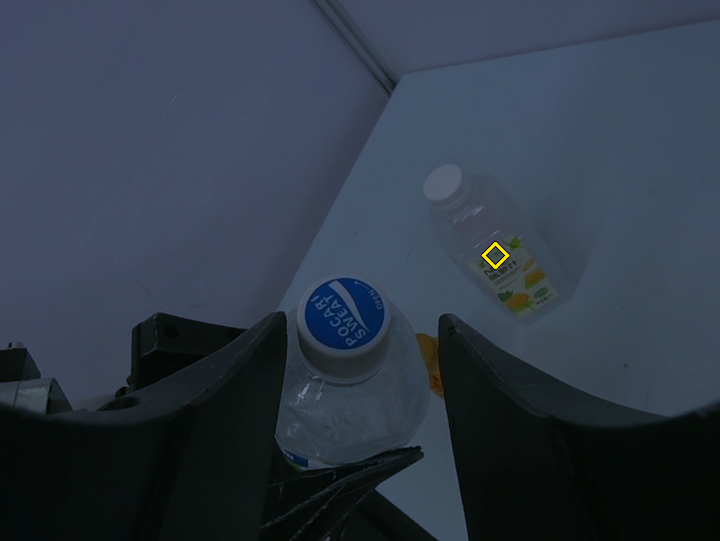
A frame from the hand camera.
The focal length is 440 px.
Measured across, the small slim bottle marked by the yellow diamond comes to 76 mm.
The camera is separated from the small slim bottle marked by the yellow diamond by 408 mm.
